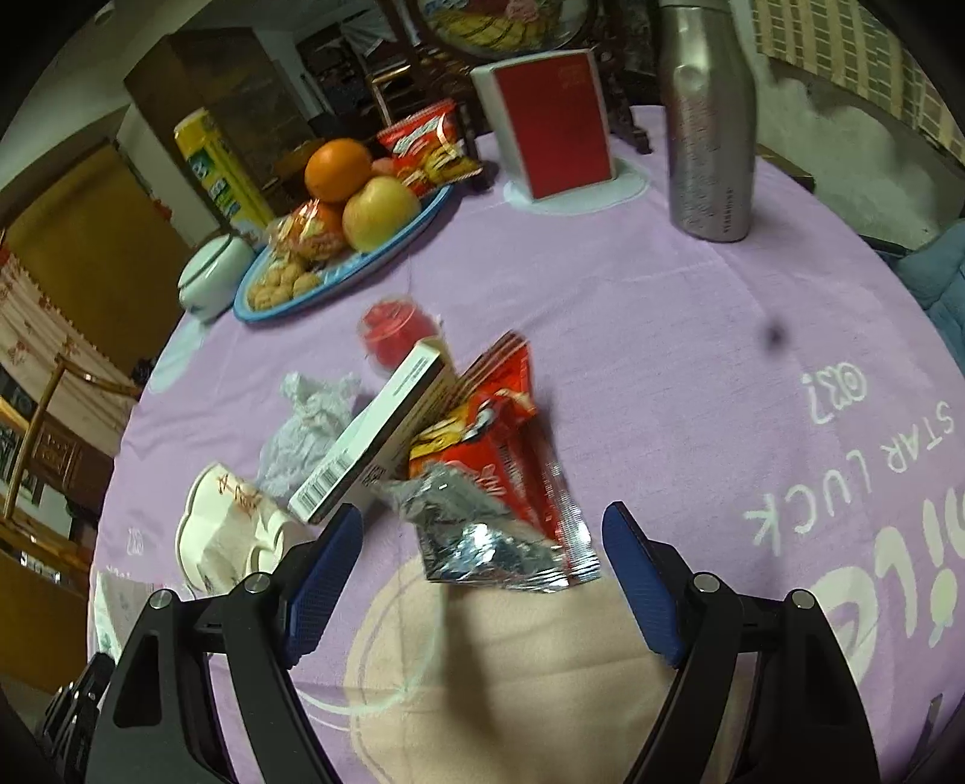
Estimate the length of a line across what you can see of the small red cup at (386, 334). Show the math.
Actual span: about 4.2 cm
Edge pixels: (367, 350), (420, 309)
Apparent span = sqrt((420 - 367)^2 + (350 - 309)^2) = 67 px
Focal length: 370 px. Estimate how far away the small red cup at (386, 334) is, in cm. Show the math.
Depth = focal length * actual span / apparent span = 370 * 4.2 / 67 = 23.2 cm
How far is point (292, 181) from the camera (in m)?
1.519
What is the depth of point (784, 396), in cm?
14.9
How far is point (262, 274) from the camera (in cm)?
40.1
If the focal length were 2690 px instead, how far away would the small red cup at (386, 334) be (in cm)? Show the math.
Depth = focal length * actual span / apparent span = 2690 * 4.2 / 67 = 168.6 cm
